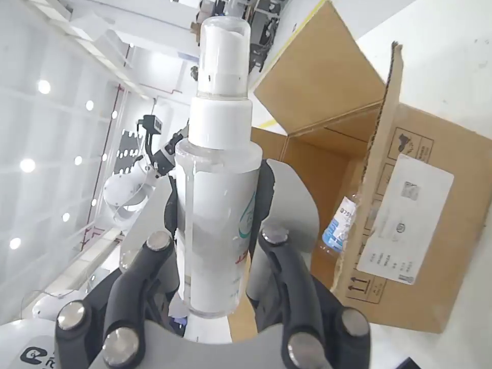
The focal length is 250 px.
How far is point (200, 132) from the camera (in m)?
0.100
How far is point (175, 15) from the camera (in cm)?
511.9
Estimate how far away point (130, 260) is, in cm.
8.4
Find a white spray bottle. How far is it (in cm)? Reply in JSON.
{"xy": [218, 160], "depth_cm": 9.7}
